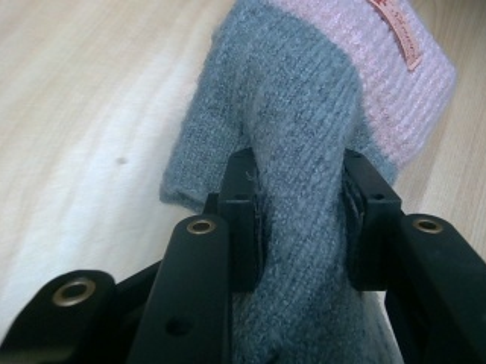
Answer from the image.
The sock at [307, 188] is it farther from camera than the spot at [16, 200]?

Nope.

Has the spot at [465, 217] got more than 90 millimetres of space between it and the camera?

Yep.

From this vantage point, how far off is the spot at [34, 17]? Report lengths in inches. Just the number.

8

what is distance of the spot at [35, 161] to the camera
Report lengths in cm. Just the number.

17

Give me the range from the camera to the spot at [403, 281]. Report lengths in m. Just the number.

0.07

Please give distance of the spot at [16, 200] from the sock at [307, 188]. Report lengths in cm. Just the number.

15

